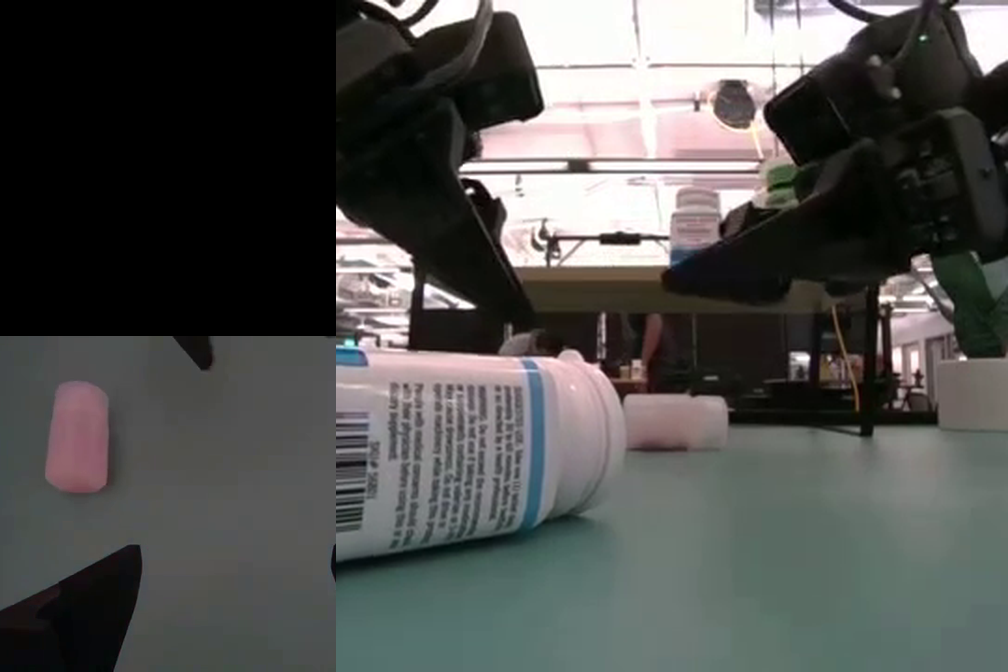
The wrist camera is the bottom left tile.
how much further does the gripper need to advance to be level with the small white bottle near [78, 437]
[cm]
It's 7.4 cm.
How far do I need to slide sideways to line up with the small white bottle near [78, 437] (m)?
0.084 m to the left, roughly.
